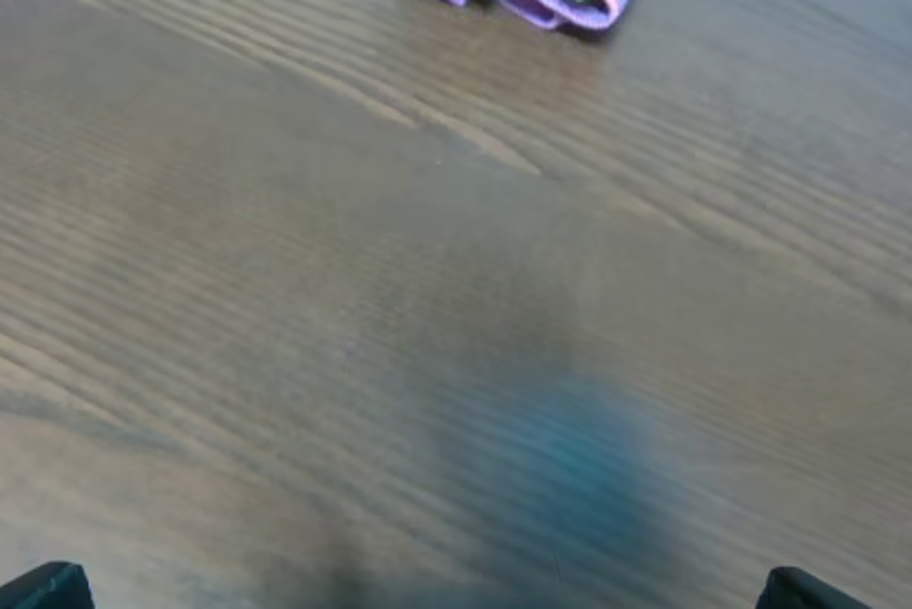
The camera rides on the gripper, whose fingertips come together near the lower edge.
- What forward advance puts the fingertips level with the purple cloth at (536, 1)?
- 34.9 centimetres.
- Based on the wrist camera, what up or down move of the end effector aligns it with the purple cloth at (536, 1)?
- 7.1 centimetres up.
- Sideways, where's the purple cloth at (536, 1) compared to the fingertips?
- 6.3 centimetres right.
